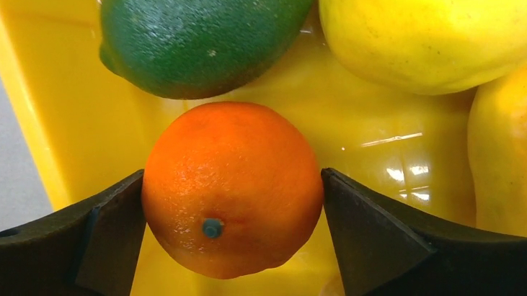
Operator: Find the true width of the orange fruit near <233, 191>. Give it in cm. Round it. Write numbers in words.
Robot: seven centimetres
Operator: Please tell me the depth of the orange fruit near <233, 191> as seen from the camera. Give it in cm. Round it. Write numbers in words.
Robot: eleven centimetres
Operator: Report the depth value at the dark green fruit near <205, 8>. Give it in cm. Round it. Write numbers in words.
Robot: ten centimetres
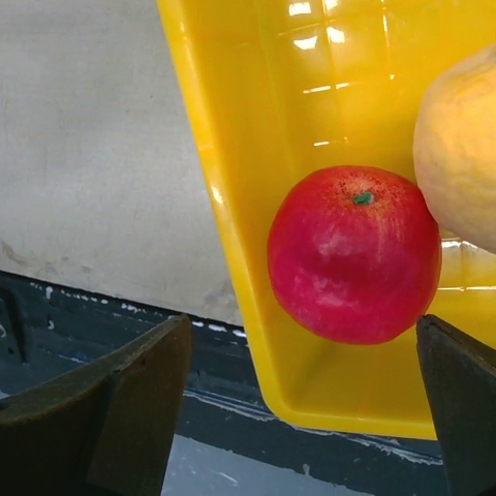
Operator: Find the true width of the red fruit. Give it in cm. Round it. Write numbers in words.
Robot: seven centimetres
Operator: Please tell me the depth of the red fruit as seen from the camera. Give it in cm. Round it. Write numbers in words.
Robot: seventeen centimetres
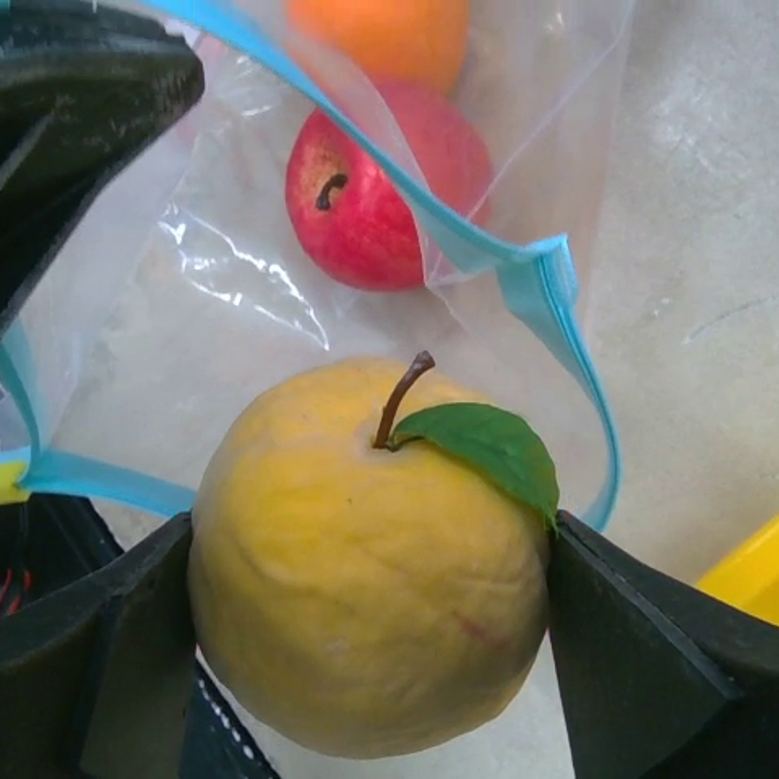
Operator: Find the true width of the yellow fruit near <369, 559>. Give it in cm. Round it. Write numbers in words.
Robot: seven centimetres
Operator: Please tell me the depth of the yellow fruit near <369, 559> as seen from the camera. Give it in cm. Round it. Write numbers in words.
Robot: eleven centimetres
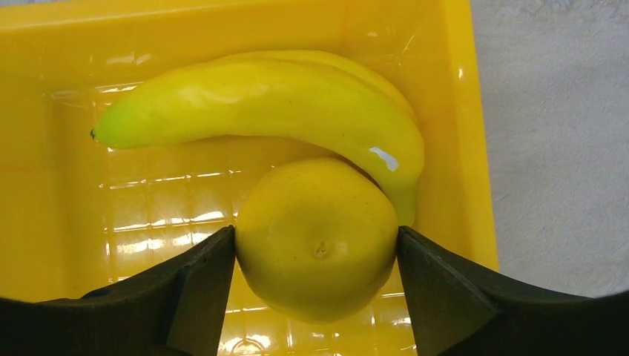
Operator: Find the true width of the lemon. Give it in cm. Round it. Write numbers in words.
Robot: six centimetres
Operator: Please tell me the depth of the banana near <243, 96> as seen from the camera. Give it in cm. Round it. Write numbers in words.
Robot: thirteen centimetres
